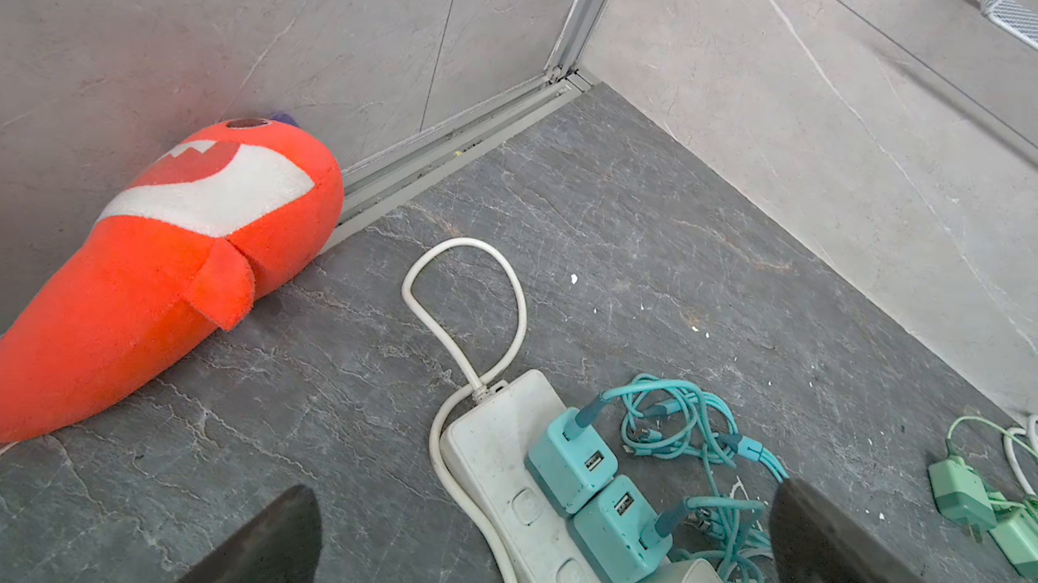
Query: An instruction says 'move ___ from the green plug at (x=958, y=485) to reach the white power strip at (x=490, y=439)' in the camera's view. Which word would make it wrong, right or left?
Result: right
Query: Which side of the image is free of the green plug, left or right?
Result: left
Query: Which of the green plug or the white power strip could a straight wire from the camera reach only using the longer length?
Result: the green plug
